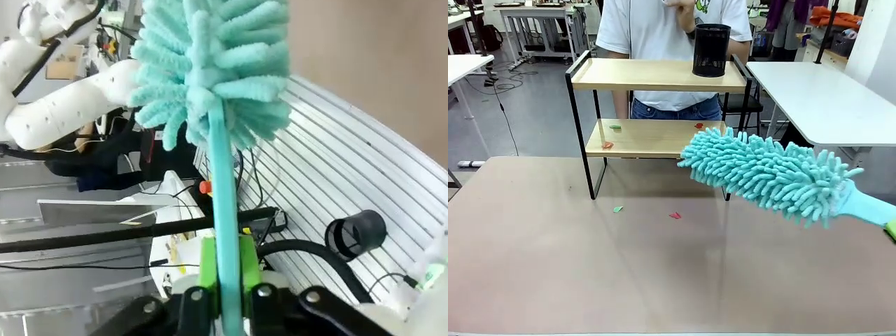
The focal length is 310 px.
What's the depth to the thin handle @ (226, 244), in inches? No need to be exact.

5

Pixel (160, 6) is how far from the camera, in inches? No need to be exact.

6

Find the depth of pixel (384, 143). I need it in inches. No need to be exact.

21

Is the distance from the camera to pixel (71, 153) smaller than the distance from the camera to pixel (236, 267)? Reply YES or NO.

NO

